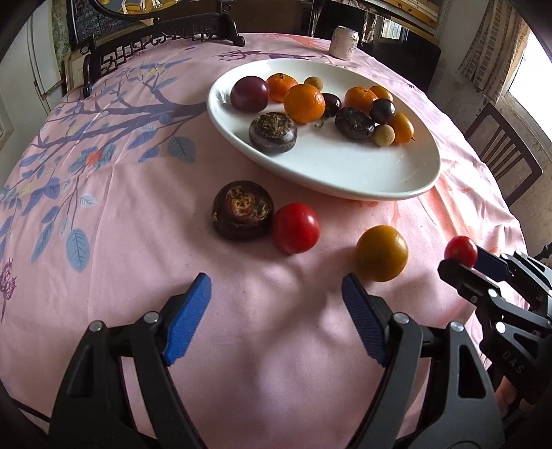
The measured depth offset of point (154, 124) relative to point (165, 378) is 15 cm.
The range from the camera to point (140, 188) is 15 cm.
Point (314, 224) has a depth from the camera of 12 cm.
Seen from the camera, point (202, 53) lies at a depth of 33 cm.
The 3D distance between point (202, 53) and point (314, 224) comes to 44 cm.
